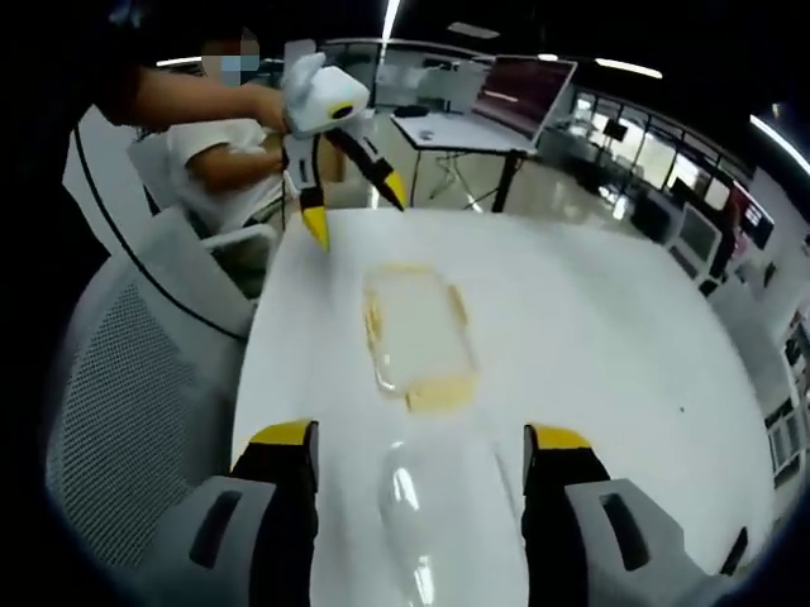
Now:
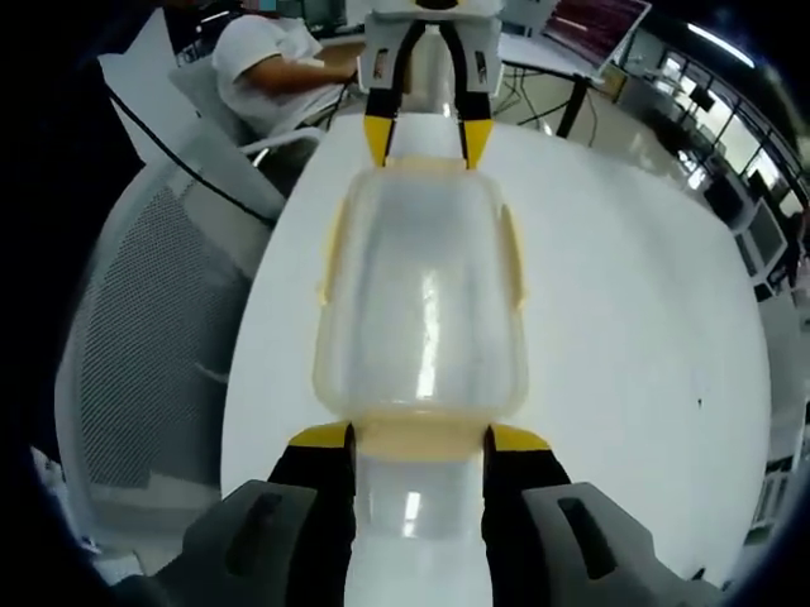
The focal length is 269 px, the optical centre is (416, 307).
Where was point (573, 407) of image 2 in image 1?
hidden
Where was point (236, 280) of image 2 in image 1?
[212, 396]
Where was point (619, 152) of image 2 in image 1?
[545, 210]
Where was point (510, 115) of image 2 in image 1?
[449, 196]
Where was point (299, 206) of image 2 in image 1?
[269, 309]
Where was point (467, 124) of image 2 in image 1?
moved
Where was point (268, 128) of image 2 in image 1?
[219, 223]
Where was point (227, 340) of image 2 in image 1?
[212, 459]
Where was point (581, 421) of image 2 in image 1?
hidden
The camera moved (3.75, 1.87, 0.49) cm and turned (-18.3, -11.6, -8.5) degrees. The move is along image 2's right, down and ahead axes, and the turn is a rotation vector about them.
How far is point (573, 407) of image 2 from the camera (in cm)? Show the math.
In image 1: hidden, so can't triangulate
Depth: about 20.4 cm
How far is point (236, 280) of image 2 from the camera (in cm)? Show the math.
In image 1: (212, 396)
Lens distortion: too large to triangulate
Depth: about 26.0 cm
